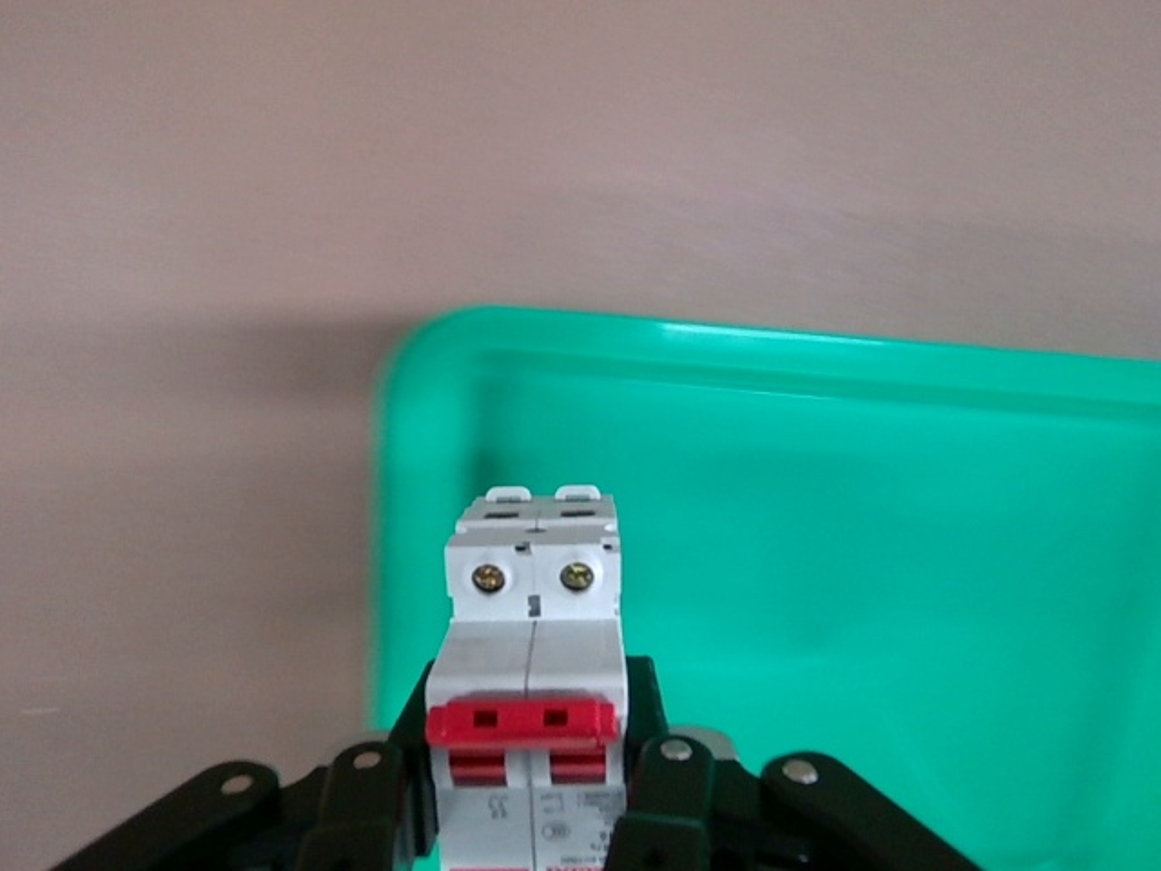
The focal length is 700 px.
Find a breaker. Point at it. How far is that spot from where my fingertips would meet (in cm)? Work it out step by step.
Where the fingertips would meet: pixel (538, 694), depth ≈ 16.4 cm
Breaker: pixel (530, 661), depth ≈ 13.4 cm
Forward = object depth − fingertip depth = 13.4 − 16.4 = -3.0 cm
Right of the fingertips ≈ 0.0 cm
Down from the fingertips ≈ -1.7 cm
Distance = √(forward² + right² + down²) = √((-3.0)² + 0.0² + (-1.7)²) = 3.4 cm
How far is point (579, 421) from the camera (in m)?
0.264
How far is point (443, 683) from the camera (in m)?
0.129
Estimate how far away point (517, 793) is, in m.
0.128
